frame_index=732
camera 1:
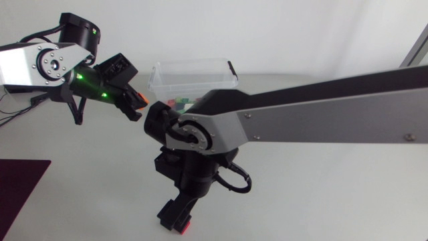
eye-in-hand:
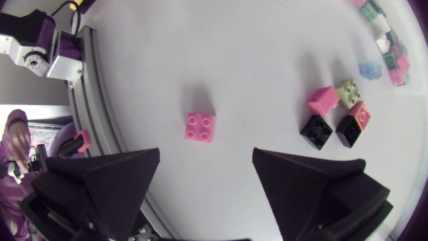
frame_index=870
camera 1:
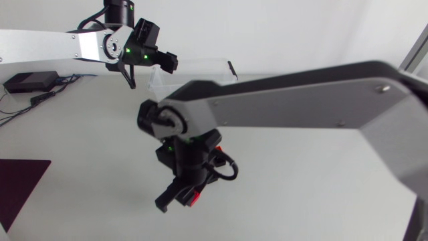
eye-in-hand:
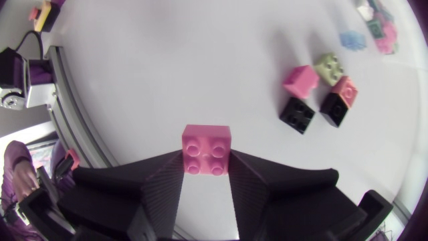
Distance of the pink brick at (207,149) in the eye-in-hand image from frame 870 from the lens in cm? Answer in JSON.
{"value_cm": 9.4}

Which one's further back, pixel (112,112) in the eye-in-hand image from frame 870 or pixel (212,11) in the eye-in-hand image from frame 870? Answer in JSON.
{"value": "pixel (112,112) in the eye-in-hand image from frame 870"}

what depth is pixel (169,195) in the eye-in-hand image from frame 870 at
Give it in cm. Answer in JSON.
{"value_cm": 6.7}

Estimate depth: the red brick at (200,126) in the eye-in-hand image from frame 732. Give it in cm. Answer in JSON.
{"value_cm": 17.0}

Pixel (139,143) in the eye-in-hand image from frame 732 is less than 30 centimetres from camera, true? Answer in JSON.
{"value": true}

